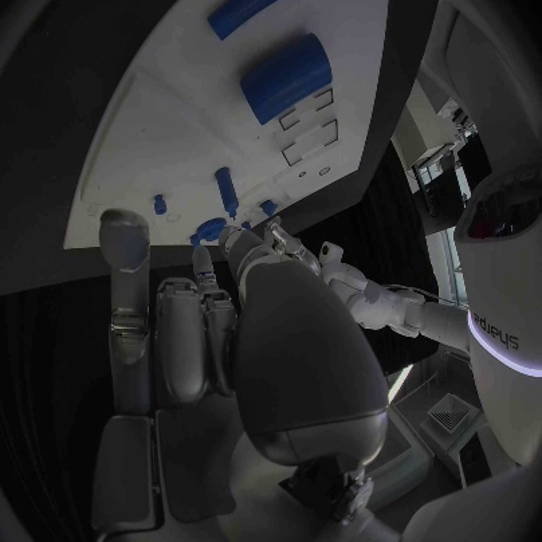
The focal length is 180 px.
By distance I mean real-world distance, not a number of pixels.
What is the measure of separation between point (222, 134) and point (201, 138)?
0.03 metres

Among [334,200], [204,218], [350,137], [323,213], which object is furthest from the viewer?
[323,213]

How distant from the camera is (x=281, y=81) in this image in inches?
3.63

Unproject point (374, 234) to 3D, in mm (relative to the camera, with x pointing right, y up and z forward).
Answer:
(851, 244, 1346)

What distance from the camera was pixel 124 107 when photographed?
68 mm

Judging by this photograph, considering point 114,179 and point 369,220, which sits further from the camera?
point 369,220

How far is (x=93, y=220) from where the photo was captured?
139 millimetres

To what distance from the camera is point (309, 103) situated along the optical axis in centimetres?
13.9

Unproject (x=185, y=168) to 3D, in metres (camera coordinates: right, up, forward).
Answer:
(-0.079, 0.080, 0.149)

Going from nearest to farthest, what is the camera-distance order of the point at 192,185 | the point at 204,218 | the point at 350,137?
the point at 192,185
the point at 350,137
the point at 204,218

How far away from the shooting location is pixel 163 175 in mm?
139

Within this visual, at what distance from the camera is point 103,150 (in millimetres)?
79

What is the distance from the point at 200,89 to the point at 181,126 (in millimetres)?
26

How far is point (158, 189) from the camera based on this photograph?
153 millimetres

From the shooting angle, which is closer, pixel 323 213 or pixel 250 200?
pixel 250 200

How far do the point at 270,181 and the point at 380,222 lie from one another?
4.551 ft

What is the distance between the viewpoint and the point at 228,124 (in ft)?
0.46

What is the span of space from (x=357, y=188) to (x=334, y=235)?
0.92 meters

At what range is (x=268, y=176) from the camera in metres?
0.26

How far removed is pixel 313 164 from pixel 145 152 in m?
0.23

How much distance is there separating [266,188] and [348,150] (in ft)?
0.48

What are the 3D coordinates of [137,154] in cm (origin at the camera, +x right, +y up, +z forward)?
(-9.9, 7.4, 10.3)

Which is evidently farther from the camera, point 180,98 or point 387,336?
point 387,336
